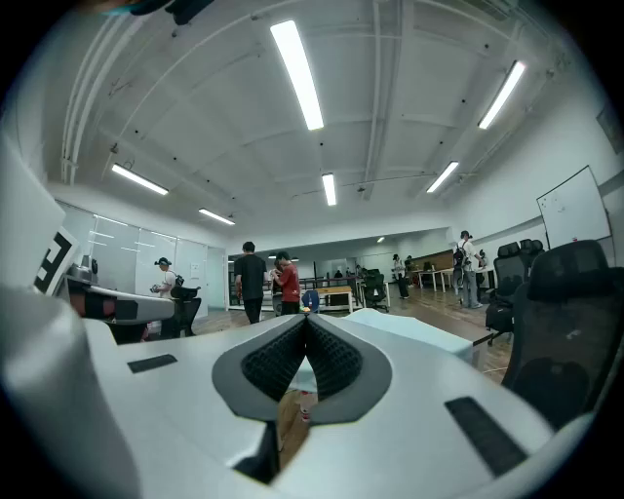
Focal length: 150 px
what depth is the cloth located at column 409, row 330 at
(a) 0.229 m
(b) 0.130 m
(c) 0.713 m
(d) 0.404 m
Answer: (c) 0.713 m
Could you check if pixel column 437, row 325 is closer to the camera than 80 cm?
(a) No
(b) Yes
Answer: (a) No
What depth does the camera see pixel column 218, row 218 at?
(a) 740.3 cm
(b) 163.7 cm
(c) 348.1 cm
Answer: (c) 348.1 cm
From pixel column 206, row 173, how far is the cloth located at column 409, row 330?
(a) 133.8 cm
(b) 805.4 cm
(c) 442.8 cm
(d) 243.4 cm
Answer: (c) 442.8 cm
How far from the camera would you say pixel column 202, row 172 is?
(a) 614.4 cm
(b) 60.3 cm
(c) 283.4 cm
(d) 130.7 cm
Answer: (c) 283.4 cm
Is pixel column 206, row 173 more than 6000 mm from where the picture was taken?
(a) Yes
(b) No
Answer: (b) No
